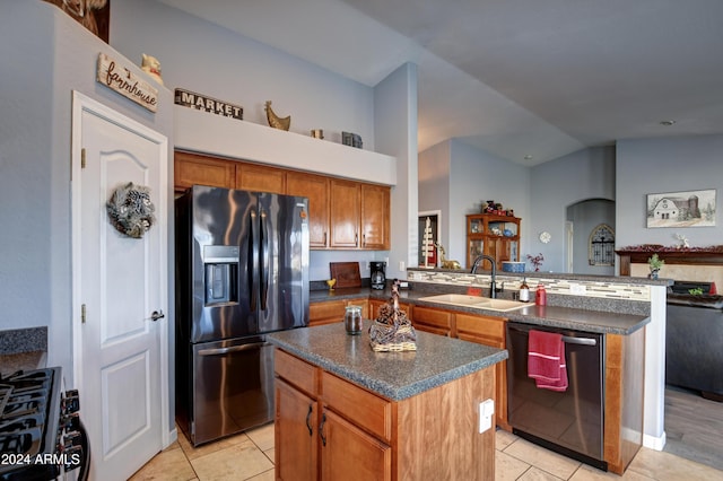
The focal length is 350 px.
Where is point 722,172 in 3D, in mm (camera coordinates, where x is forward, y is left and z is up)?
(5539, -5711, 1081)

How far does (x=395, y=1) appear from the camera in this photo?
9.98 ft

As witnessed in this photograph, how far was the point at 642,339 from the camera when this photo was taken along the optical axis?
2.39m

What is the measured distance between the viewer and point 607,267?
8.28m

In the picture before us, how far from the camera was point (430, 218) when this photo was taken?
6719 mm

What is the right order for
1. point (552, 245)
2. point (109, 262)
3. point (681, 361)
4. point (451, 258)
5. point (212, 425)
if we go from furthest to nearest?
point (552, 245) → point (451, 258) → point (681, 361) → point (212, 425) → point (109, 262)

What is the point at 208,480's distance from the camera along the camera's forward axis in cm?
211

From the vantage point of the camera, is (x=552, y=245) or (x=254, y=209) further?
(x=552, y=245)

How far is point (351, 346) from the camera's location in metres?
1.61

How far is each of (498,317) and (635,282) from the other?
96cm

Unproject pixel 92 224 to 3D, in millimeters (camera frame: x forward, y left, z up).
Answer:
(1935, 1489, 91)

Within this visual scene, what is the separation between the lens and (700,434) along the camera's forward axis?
2596 millimetres

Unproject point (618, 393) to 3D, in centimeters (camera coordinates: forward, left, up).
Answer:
(208, -152, -91)

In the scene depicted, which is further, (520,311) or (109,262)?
(520,311)

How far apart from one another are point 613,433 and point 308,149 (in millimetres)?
3273

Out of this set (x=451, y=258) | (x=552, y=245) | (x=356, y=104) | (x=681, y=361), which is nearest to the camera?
(x=681, y=361)

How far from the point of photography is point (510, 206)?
784cm

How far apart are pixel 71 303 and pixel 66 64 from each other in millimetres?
1209

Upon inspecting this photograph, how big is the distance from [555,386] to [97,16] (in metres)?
3.76

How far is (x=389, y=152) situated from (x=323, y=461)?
3.54m

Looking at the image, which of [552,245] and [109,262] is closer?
[109,262]

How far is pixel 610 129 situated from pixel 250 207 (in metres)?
6.04

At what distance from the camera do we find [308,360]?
1527mm
